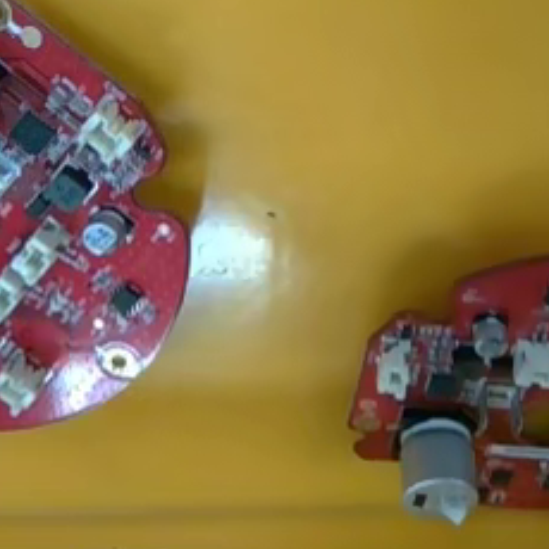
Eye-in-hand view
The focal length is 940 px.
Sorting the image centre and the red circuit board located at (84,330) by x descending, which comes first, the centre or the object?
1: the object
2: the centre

2: the centre

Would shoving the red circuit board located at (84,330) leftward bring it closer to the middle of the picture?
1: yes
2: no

2: no

